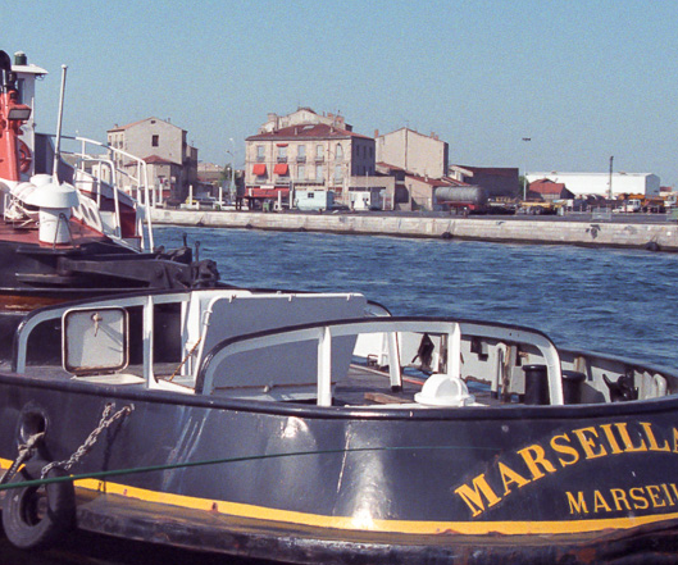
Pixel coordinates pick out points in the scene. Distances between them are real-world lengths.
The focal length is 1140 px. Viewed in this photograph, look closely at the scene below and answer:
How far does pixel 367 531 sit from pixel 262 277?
29.3m

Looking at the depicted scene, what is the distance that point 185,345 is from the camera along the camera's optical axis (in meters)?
7.83

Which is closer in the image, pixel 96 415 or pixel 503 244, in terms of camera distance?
pixel 96 415

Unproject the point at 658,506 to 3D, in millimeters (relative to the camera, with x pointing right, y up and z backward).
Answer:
(1645, -1159, -5955)

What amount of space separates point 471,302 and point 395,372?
66.1 ft

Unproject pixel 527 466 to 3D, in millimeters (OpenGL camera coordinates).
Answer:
(956, -938, -5833)

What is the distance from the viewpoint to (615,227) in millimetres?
55487

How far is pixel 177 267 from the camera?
8.44m

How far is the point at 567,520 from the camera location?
5780 mm

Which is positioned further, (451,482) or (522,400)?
(522,400)

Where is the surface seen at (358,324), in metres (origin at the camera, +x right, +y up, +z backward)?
(0.11, -0.24, -6.45)

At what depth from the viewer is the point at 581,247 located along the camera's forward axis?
53635 millimetres

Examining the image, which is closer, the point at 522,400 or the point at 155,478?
the point at 155,478

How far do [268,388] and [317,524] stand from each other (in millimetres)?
1787

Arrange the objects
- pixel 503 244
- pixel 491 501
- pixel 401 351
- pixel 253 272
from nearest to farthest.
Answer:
pixel 491 501 → pixel 401 351 → pixel 253 272 → pixel 503 244

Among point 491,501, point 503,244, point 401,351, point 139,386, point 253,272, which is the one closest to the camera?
point 491,501

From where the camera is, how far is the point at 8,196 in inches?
405

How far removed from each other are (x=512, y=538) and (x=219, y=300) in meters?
2.66

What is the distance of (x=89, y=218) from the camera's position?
11.7 metres

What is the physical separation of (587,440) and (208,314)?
2.73 metres

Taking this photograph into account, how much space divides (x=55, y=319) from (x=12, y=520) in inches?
64.6

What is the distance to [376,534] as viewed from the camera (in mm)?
5791

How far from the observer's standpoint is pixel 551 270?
1556 inches
